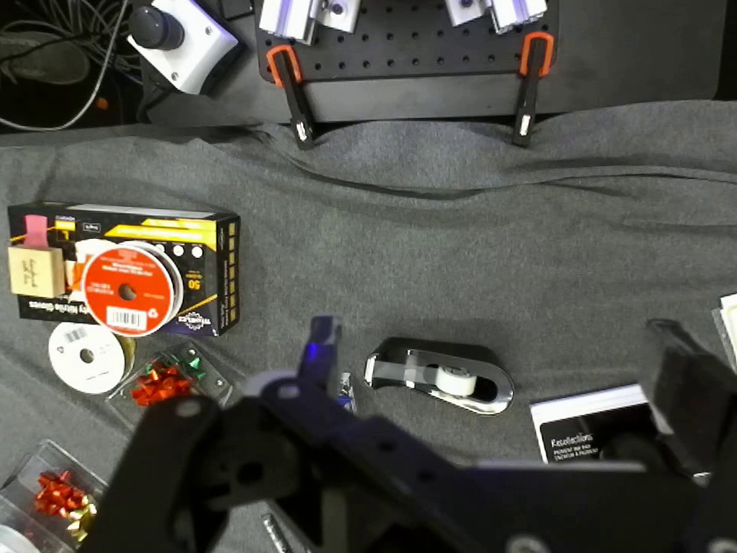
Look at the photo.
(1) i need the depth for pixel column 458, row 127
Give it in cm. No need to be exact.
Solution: 60 cm.
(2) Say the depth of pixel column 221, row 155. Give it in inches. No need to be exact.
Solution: 26 in.
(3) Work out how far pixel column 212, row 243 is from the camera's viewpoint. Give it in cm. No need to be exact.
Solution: 61 cm.
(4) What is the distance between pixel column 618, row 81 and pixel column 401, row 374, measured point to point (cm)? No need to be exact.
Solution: 38 cm.
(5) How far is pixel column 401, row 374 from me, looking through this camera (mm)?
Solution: 621 mm.
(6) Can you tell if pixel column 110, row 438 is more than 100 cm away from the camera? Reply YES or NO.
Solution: NO.
